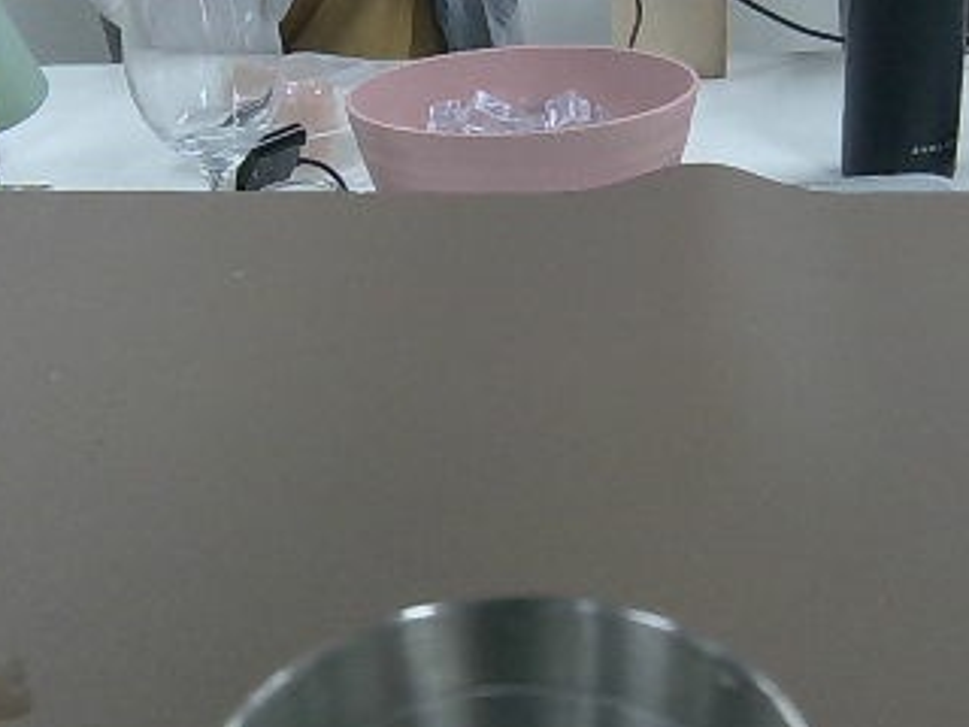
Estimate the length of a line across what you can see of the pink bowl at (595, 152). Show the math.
Actual span ~ 17.7 cm
Edges: (349, 119), (688, 119)
Span in pixels = 688 - 349 = 339 px
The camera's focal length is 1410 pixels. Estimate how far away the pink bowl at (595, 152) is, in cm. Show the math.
Depth = focal length * actual span / span in pixels = 1410 * 17.7 / 339 = 73.6 cm
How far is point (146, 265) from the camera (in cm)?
54.1
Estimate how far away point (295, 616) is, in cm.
32.5
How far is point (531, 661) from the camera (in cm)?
12.9
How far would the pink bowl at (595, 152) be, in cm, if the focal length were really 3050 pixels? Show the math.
Depth = focal length * actual span / span in pixels = 3050 * 17.7 / 339 = 159.2 cm
